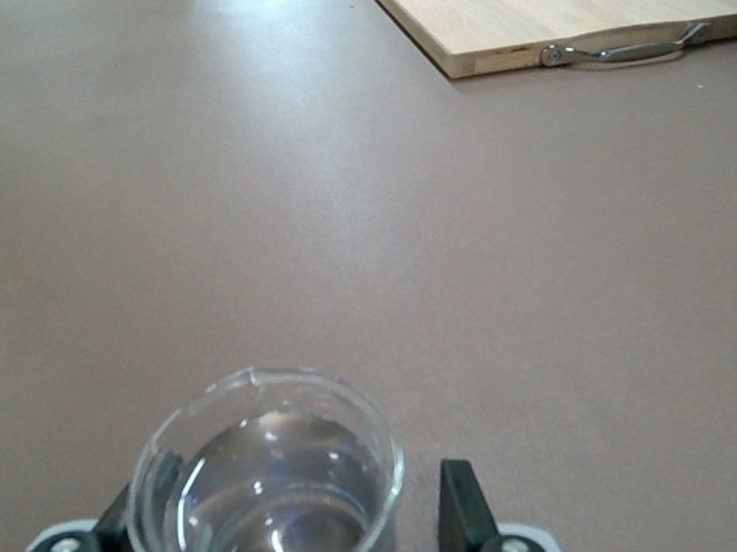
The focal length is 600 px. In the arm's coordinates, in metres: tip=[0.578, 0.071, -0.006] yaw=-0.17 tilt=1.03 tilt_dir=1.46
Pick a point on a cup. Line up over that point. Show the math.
Cup: at (264, 490)
Spot straight below the gripper: (313, 482)
Gap right in the image ≈ -0.010 m
Gap up in the image ≈ -0.011 m
Image right, in the arm's axes = (cos(yaw), sin(yaw)) = (cos(-0.17), sin(-0.17)) = (0.986, -0.169)
Image up, in the arm's axes = (-sin(yaw), cos(yaw)) = (0.169, 0.986)
Move = gap right × image right + gap up × image up = -0.010 × (0.986, -0.169) + (-0.011) × (0.169, 0.986) = (-0.012, -0.009) m
Goal = tip + move = (0.578, 0.071) + (-0.012, -0.009) = (0.566, 0.062) m
Distance to move = √((-0.012)² + (-0.009)²) = 0.015 m
Lined up already (within 0.02 m)? 0.015 < 0.02, so yes
